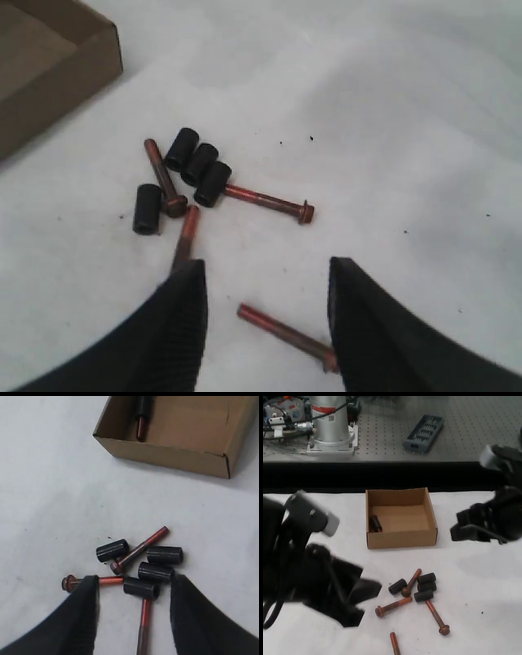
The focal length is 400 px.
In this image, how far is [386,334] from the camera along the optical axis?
7.6cm

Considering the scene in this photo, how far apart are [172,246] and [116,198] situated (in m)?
0.06

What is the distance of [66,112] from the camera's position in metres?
0.32

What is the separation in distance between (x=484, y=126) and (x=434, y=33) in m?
0.14

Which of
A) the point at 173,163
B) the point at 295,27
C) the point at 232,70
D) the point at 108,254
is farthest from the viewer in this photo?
the point at 295,27

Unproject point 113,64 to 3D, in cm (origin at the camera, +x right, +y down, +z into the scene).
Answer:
(-12.0, -9.3, 32.9)

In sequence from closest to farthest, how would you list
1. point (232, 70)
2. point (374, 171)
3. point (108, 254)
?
point (108, 254), point (374, 171), point (232, 70)

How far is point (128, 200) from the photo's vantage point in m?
0.31

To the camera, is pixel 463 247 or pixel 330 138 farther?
pixel 330 138

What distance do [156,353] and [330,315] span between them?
0.06 m

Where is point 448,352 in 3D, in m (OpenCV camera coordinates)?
(0.032, 0.030, 0.070)

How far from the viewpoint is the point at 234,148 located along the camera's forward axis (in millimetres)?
347

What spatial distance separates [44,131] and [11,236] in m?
0.09

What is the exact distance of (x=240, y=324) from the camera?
0.27m

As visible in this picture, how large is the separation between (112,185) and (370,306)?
266 millimetres

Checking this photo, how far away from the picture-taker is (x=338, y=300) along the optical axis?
4.11 inches

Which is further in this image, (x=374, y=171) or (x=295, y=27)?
(x=295, y=27)

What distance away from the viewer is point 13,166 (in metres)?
0.31

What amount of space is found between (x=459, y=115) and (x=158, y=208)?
30.6cm

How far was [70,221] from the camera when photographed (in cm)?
29.2

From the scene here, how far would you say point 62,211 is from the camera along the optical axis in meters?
0.29

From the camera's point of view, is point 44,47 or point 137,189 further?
point 44,47

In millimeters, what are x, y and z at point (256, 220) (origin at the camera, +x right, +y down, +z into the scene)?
(-4, 33, 313)
